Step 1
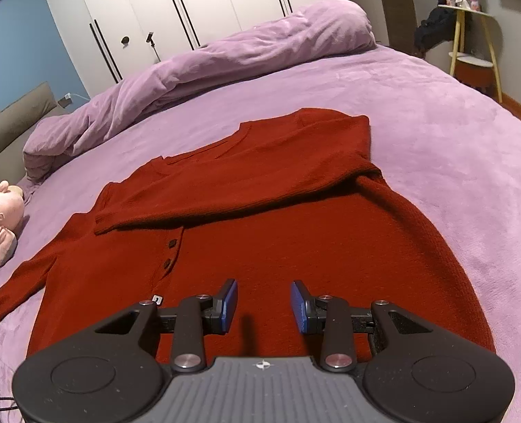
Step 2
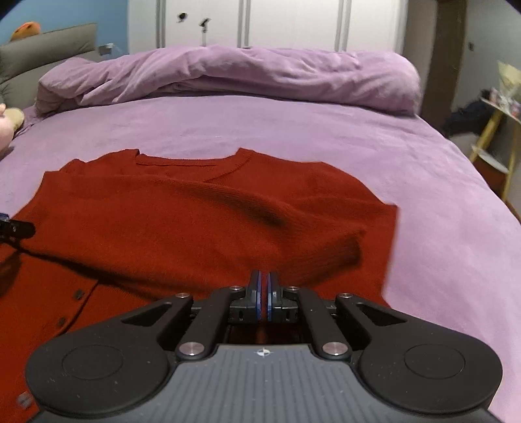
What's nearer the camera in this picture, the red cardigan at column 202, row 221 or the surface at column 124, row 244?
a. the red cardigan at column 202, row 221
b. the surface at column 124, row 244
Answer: b. the surface at column 124, row 244
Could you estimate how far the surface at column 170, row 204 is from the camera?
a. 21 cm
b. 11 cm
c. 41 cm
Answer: a. 21 cm
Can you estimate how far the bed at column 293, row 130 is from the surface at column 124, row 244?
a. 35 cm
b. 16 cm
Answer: a. 35 cm
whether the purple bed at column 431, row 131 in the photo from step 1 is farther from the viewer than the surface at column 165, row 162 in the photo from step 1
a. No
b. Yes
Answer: a. No
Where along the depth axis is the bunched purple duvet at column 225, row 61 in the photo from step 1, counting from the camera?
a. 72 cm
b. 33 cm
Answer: a. 72 cm
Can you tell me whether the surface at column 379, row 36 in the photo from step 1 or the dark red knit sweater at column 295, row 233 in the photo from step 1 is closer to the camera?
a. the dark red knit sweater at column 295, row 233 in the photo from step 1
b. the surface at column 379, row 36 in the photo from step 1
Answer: a. the dark red knit sweater at column 295, row 233 in the photo from step 1
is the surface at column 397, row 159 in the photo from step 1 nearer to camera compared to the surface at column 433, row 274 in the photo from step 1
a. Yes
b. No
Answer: b. No
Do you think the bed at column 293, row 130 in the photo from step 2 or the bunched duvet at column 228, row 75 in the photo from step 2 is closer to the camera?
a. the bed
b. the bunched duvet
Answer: a. the bed
